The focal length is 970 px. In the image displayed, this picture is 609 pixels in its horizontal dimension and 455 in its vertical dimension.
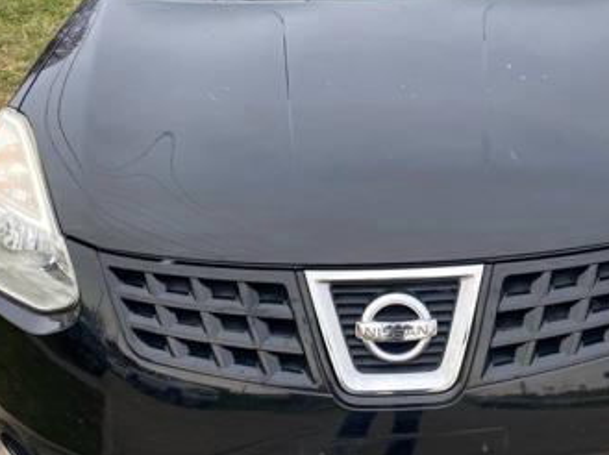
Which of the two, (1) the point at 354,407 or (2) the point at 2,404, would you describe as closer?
(1) the point at 354,407

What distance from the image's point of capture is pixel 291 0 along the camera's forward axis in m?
2.67

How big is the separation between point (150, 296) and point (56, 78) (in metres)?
0.80

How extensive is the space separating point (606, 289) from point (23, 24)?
552 centimetres

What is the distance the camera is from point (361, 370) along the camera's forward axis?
176 centimetres

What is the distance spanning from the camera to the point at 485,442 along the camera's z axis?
5.69ft

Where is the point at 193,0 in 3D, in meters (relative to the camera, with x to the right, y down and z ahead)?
(-0.31, -0.63, 2.71)

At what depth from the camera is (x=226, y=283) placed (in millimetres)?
1814

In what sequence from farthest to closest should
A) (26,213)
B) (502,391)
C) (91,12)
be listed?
(91,12), (26,213), (502,391)

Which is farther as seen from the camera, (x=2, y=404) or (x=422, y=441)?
(x=2, y=404)

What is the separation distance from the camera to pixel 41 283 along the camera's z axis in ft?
6.44

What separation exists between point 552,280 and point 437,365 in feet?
0.87

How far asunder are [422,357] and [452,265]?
0.18 meters

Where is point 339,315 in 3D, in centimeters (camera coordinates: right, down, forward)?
(6, 16, 177)

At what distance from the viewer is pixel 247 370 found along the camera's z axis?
70.1 inches

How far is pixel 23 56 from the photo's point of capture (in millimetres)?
5857

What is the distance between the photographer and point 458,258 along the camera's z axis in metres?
1.75

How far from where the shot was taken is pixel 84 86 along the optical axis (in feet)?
7.57

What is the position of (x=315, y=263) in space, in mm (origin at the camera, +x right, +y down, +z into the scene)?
(21, 65, 1773)

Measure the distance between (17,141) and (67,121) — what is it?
4.5 inches

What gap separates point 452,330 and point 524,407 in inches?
7.4

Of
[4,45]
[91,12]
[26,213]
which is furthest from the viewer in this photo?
[4,45]

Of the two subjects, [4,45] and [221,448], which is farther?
[4,45]
